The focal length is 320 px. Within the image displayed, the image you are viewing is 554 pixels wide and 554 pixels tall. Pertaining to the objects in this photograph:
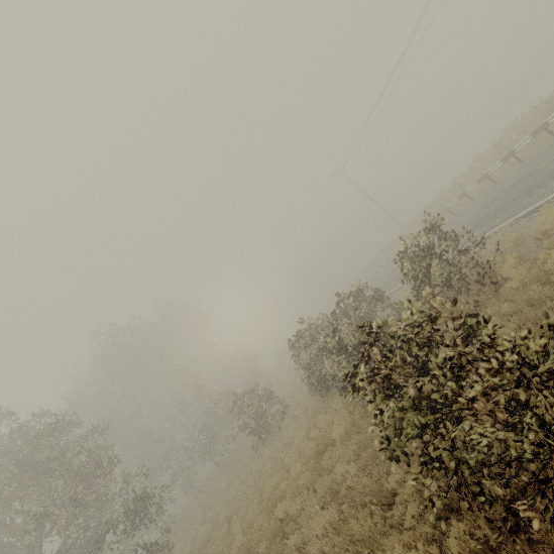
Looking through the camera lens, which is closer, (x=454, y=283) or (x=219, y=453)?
(x=454, y=283)

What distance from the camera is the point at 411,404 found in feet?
16.0

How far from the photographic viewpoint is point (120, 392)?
30765 mm

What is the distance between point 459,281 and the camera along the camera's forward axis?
9423mm

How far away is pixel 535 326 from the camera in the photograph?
656cm

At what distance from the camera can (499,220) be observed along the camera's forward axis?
13919mm

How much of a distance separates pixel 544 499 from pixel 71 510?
640 inches

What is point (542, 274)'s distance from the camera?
26.1 feet

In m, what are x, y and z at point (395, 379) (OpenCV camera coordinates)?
(1.92, 1.71, 5.33)

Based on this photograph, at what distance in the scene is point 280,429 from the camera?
1957 cm

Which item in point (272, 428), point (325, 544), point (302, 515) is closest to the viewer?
point (325, 544)

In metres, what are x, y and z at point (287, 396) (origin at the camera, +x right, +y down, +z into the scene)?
(0.79, 10.10, 26.86)

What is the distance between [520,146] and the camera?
18274 millimetres

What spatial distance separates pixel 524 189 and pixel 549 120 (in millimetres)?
5579

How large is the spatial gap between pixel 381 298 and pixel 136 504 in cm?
1352

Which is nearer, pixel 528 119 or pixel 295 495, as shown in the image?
pixel 295 495

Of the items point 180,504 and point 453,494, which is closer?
point 453,494

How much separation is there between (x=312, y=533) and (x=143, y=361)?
81.5ft

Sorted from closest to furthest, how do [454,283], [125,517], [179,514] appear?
[454,283]
[125,517]
[179,514]

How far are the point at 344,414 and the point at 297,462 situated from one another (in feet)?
9.15

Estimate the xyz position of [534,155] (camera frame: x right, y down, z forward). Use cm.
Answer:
(1288, -602, 1714)

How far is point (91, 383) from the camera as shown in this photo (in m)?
28.2

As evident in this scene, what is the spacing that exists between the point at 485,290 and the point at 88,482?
1612 centimetres
